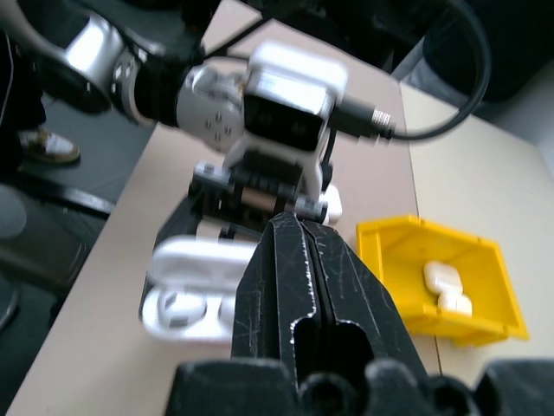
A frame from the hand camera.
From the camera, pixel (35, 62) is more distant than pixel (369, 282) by 19.0cm.
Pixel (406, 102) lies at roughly 68.5cm from the camera.
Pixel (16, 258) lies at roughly 40.5cm from the camera.
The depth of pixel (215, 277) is 11.6cm.
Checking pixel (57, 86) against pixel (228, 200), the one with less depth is pixel (228, 200).
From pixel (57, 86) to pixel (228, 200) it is 19.5cm.
